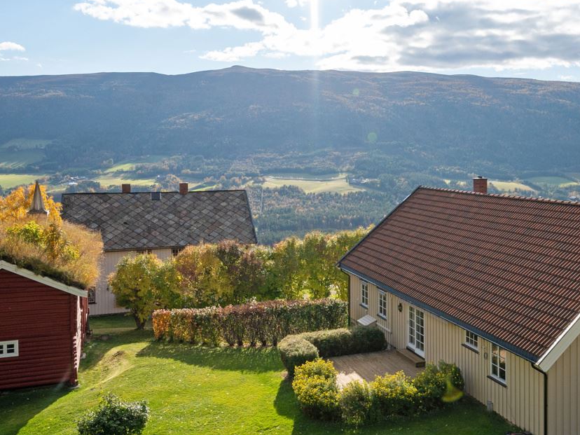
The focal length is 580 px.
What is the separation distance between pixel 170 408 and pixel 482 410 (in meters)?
9.33

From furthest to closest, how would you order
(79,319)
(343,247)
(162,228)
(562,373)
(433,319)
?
(162,228) → (343,247) → (79,319) → (433,319) → (562,373)

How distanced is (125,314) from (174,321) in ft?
36.9

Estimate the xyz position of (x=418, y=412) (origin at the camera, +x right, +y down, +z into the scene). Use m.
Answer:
(3.68, 5.57, 15.91)

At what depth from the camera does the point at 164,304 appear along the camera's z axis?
30.0 m

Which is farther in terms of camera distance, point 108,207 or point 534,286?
point 108,207

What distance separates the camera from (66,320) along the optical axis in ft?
68.3

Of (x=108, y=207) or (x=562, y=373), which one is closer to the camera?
(x=562, y=373)

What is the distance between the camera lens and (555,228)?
16.8 meters

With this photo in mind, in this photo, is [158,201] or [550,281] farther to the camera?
[158,201]

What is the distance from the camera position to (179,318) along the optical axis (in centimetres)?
2672

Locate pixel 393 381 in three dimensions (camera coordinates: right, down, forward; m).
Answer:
(3.02, 4.76, 16.30)

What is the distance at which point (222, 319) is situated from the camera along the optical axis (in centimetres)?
2605

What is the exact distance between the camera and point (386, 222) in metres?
26.3

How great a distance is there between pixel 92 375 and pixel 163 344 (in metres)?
4.48

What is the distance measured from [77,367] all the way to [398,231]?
13.5 meters

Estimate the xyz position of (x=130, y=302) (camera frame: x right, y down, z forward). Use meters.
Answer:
(-7.92, 4.40, 30.59)

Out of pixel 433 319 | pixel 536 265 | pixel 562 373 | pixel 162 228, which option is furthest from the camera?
pixel 162 228

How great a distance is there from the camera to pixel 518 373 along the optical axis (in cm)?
1417

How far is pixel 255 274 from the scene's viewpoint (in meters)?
30.9

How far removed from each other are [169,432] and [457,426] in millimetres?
7815

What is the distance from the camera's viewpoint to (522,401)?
1402cm

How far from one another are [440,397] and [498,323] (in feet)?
9.86
